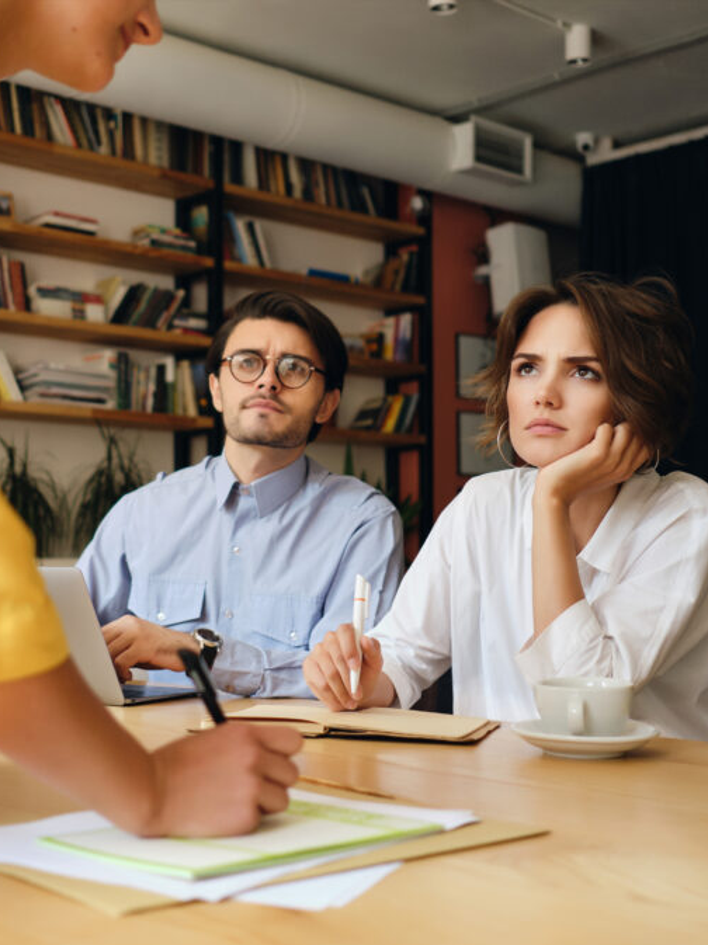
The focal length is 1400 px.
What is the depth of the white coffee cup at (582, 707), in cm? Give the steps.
Endpoints: (535, 704), (630, 709)
Physical size ≈ 9.4 cm
Size in the image = √((630 − 535)² + (709 − 704)²) = 95 px
Distance = focal length × physical size ÷ size in the image = 1400 × 9.4 ÷ 95 = 138.5 cm
